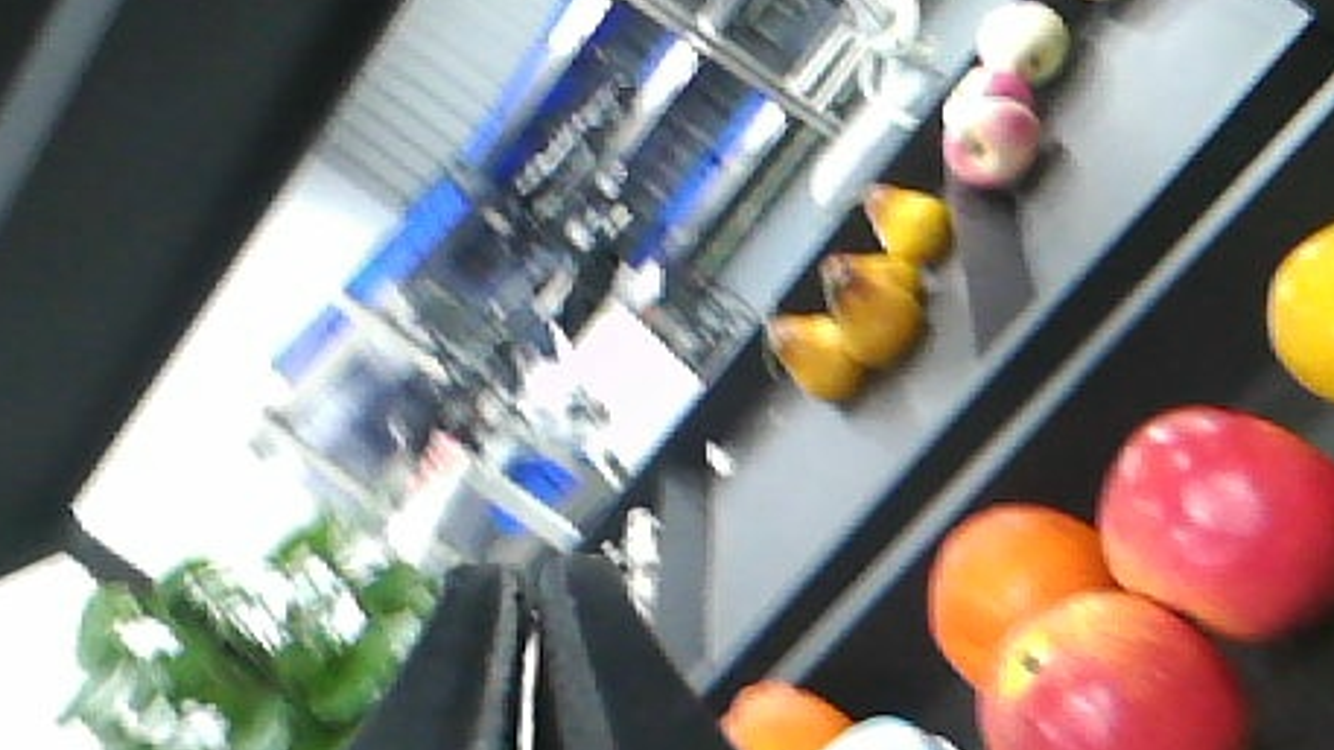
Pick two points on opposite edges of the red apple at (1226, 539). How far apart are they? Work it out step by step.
Physical size ~ 7.9 cm
Endpoints: (1189, 615), (1283, 427)
Apparent size = sqrt((1283 - 1189)**2 + (615 - 427)**2) = 210 px
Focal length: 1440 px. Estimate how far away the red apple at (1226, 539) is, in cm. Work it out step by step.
Depth = focal length * physical size / apparent size = 1440 * 7.9 / 210 = 54.2 cm
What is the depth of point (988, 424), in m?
0.882
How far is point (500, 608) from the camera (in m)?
0.105
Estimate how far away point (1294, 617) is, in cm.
53.8
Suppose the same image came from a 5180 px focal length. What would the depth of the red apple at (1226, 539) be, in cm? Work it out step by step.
Depth = focal length * physical size / apparent size = 5180 * 7.9 / 210 = 194.9 cm
